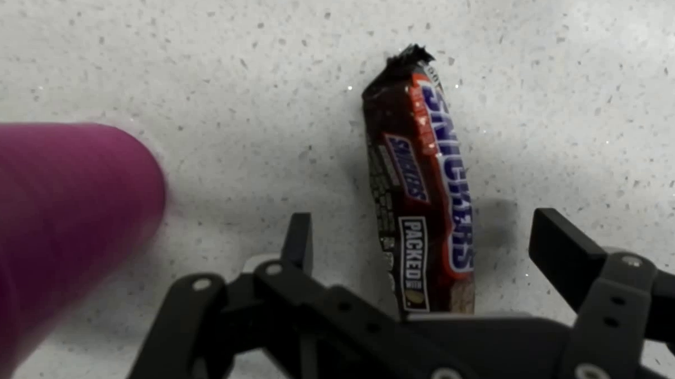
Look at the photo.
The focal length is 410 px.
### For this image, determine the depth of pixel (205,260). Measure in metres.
0.187 metres

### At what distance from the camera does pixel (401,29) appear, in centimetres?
15.4 centimetres

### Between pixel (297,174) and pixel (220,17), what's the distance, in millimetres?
69 millimetres

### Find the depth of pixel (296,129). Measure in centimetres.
16.8 centimetres

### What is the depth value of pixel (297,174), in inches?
6.8 inches

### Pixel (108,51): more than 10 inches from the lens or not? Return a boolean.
false

